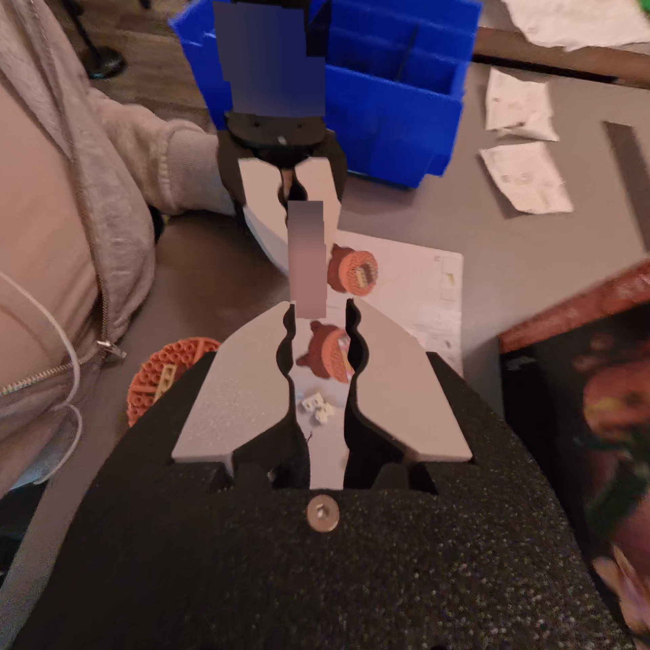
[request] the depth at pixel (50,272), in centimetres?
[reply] 17.4 cm.
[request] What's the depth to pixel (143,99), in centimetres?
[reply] 138.8 cm.
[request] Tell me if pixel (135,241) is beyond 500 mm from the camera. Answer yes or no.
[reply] No.
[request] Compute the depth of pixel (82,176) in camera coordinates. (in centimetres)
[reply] 18.7 cm.
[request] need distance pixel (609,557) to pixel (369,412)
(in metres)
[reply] 0.194 m.
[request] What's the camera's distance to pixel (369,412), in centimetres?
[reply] 7.2 cm.
